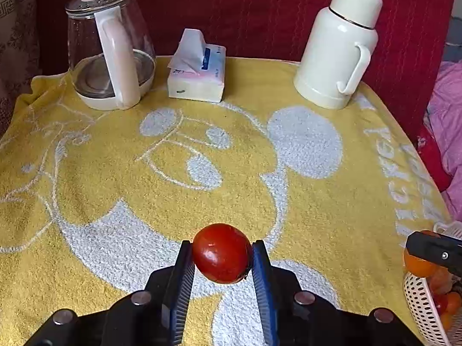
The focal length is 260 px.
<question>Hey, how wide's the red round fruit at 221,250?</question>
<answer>Approximately 0.026 m.</answer>
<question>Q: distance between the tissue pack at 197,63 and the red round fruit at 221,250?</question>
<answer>Approximately 0.388 m.</answer>
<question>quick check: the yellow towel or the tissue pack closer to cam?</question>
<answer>The yellow towel.</answer>
